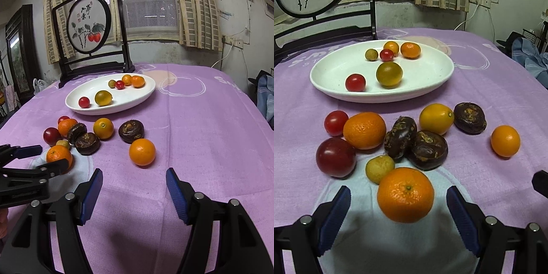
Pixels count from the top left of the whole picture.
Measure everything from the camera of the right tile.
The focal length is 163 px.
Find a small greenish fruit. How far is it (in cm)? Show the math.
Position in the image: (380, 169)
Endpoints: (368, 178), (389, 156)
Size in pixels = sqrt((389 - 368)^2 + (178 - 156)^2) = 30 px
True size ≈ 2.7 cm
Distance = focal length * true size / size in pixels = 163 * 2.7 / 30 = 14.7 cm
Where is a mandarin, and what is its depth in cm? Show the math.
Position in the image: (405, 194)
Endpoints: (377, 190), (434, 200)
Size in pixels = sqrt((434 - 377)^2 + (200 - 190)^2) = 58 px
True size ≈ 4.3 cm
Distance = focal length * true size / size in pixels = 163 * 4.3 / 58 = 12.1 cm
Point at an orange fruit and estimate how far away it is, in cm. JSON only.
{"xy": [505, 140], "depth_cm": 15.2}
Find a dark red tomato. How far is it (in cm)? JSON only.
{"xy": [335, 157], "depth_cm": 13.6}
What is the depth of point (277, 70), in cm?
33.3
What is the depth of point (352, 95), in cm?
18.3
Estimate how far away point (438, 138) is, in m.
0.161
